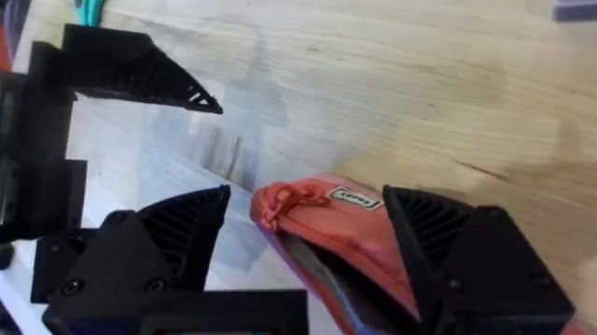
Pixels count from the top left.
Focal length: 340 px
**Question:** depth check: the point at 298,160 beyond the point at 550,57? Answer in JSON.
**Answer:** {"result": true}

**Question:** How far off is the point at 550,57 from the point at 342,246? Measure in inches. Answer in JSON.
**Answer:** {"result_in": 7.3}

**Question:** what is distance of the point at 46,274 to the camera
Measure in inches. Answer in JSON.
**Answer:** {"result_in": 8.5}

